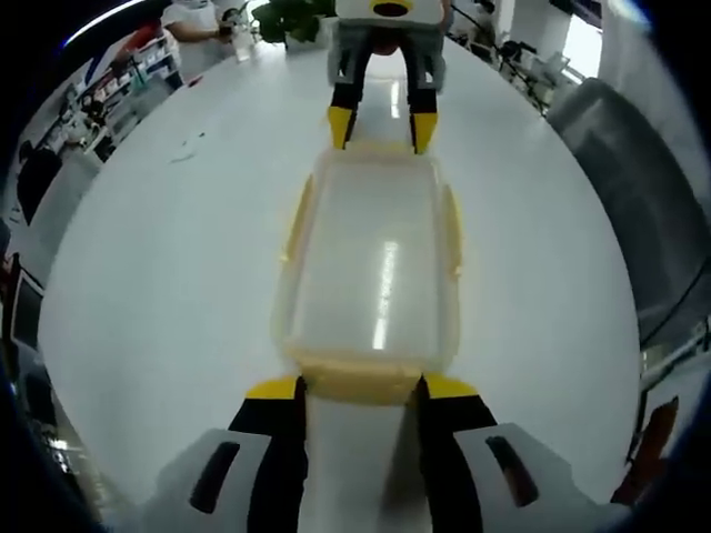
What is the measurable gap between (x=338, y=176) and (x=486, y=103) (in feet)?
0.99

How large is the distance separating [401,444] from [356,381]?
0.160 feet

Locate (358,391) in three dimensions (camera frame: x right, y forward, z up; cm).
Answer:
(-0.1, 10.9, -6.3)

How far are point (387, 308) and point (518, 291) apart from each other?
0.316ft

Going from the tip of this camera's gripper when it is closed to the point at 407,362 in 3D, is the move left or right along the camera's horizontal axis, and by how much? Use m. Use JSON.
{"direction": "right", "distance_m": 0.028}

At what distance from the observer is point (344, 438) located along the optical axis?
10.5 cm

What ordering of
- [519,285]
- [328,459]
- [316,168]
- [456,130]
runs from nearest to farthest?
1. [328,459]
2. [519,285]
3. [316,168]
4. [456,130]

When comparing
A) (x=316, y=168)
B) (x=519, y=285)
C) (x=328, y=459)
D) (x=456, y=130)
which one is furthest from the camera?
(x=456, y=130)

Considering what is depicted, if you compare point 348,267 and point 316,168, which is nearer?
point 348,267

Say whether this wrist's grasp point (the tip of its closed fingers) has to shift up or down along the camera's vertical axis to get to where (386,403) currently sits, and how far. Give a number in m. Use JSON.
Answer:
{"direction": "down", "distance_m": 0.023}

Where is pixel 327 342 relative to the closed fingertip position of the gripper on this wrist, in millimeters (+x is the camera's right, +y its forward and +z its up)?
(-17, 5, 8)

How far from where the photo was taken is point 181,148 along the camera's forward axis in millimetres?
244

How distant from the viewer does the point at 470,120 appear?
0.784 feet

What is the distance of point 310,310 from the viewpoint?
13.8cm

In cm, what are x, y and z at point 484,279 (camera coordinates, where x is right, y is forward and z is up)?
(8.4, 14.5, -0.8)

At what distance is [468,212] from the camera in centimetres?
17.0

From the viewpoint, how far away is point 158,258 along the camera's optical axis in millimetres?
159

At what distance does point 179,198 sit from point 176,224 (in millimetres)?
41

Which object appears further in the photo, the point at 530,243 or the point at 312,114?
the point at 312,114

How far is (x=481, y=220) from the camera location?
16.6cm

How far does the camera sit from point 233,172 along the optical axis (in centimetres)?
19.9

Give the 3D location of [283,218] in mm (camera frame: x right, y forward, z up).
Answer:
(-58, 168, 37)

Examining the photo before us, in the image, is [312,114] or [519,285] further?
[312,114]

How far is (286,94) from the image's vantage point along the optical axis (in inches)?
11.13

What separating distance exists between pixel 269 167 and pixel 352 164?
0.263ft

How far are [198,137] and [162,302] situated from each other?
10.38 inches

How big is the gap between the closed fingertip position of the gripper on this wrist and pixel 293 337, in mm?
39
